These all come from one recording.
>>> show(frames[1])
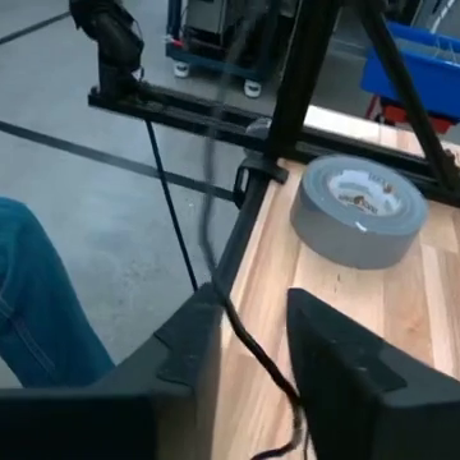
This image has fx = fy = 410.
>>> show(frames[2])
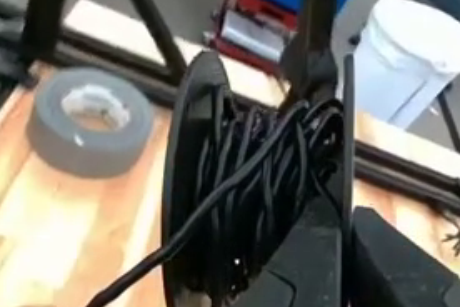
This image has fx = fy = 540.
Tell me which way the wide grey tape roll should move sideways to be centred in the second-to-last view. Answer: Left
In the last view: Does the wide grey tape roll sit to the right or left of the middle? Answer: Left
